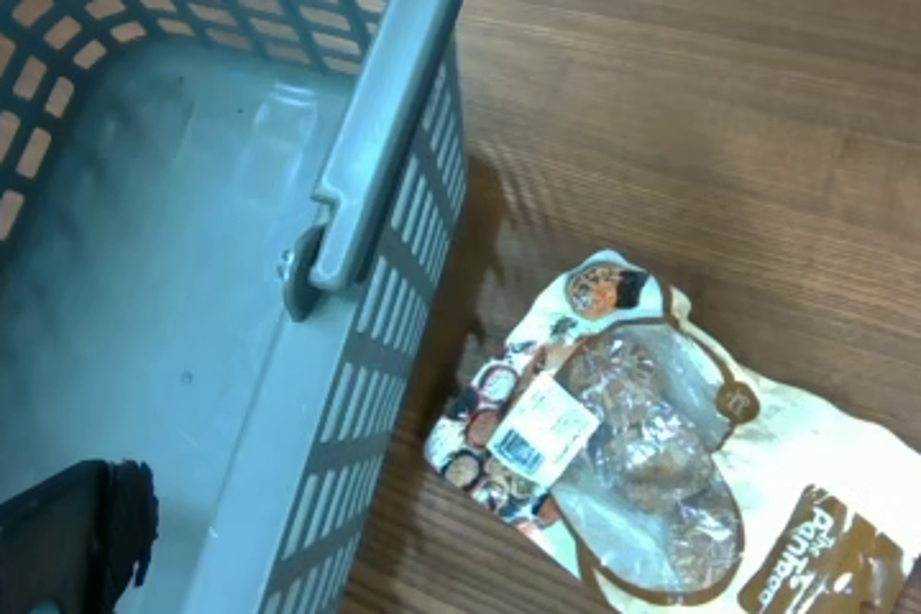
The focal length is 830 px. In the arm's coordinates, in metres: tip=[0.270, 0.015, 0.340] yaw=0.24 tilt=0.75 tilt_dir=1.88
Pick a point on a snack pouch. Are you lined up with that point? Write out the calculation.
Snack pouch: pixel (735, 507)
Spot straight below the gripper: (583, 472)
Error right in the image ≈ 0.073 m
Error up in the image ≈ -0.016 m
Image right, in the arm's axes = (cos(yaw), sin(yaw)) = (cos(0.24), sin(0.24)) = (0.971, 0.238)
Image up, in the arm's axes = (-sin(yaw), cos(yaw)) = (-0.238, 0.971)
Move = error right × image right + error up × image up = 0.073 × (0.971, 0.238) + (-0.016) × (-0.238, 0.971) = (0.075, 0.002) m
Goal = tip + move = (0.270, 0.015) + (0.075, 0.002) = (0.345, 0.017) m
Length of the move = √(0.075² + 0.002²) = 0.075 m
Lined up (within 0.02 m)? 0.075 ≥ 0.02, so no
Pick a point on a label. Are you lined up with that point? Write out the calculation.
Label: pixel (548, 425)
Spot straight below the gripper: (583, 472)
Error right in the image ≈ -0.017 m
Error up in the image ≈ 0.023 m
Image right, in the arm's axes = (cos(yaw), sin(yaw)) = (cos(0.24), sin(0.24)) = (0.971, 0.238)
Image up, in the arm's axes = (-sin(yaw), cos(yaw)) = (-0.238, 0.971)
Move = error right × image right + error up × image up = -0.017 × (0.971, 0.238) + 0.023 × (-0.238, 0.971) = (-0.022, 0.018) m
Goal = tip + move = (0.270, 0.015) + (-0.022, 0.018) = (0.248, 0.033) m
Length of the move = √((-0.022)² + 0.018²) = 0.028 m
Lined up (within 0.02 m)? 0.028 ≥ 0.02, so no
